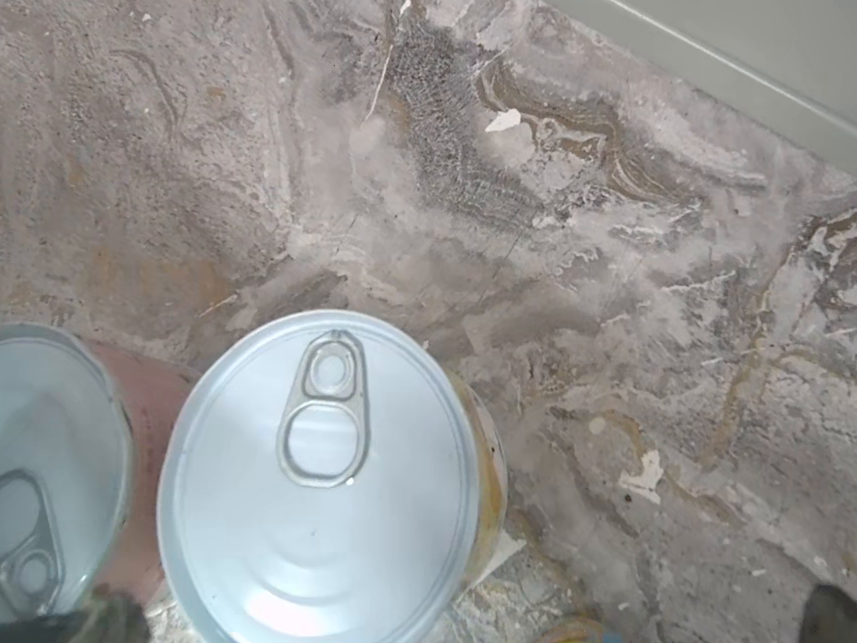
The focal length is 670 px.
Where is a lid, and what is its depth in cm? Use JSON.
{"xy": [323, 466], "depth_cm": 15.3}
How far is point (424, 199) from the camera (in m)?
0.233
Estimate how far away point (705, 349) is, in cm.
20.3
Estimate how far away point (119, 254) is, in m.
0.246
